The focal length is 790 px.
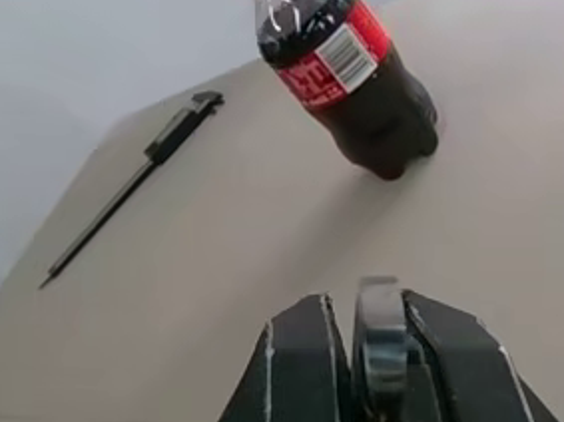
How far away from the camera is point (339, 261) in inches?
16.73

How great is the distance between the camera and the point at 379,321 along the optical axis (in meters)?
0.075

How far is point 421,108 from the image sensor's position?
41.9 cm

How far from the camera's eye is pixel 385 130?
0.415 meters

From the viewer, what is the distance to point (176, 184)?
0.653 m

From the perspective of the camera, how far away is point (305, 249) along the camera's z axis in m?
0.454

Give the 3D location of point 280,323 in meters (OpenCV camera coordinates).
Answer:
(0.000, 0.012, 0.082)

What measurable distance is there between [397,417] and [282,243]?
15.95 inches

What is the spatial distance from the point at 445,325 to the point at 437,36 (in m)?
0.458

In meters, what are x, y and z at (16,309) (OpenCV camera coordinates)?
(-0.241, 0.091, 0.706)

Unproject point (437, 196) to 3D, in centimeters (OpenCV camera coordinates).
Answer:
(8.1, -0.7, 40.7)

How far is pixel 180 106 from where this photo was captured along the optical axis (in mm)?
778

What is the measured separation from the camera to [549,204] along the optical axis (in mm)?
348

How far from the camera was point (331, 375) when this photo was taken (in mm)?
73

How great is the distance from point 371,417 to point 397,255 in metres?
0.331

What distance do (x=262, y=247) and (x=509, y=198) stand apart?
0.168 meters

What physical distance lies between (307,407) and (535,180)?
1.051 ft
